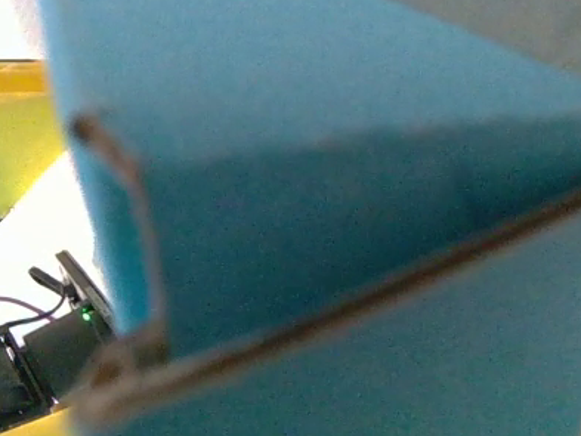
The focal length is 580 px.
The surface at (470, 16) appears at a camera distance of 4 in.
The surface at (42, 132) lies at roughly 7 in from the camera.
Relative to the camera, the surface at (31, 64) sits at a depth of 9 in.
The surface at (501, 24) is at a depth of 4 in.
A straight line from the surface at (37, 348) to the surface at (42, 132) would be 13 in long.
